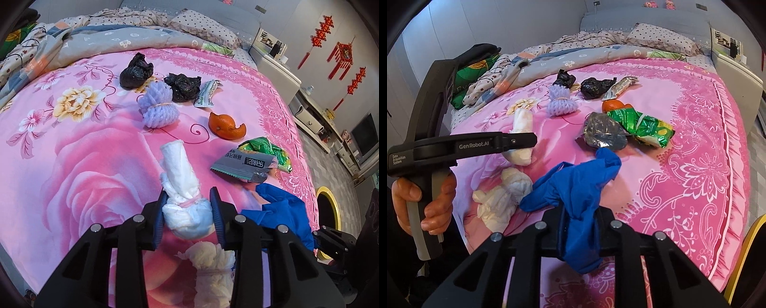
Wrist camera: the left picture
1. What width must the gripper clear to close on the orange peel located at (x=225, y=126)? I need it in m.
approximately 0.044 m
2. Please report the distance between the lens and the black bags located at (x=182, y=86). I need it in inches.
approximately 10.1 in
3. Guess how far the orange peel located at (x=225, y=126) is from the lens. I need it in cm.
approximately 24.0 cm
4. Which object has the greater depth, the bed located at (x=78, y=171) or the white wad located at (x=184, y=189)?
the bed
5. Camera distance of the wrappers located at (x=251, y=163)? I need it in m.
approximately 0.162 m
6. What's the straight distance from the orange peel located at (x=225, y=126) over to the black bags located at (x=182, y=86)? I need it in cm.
approximately 11.0 cm
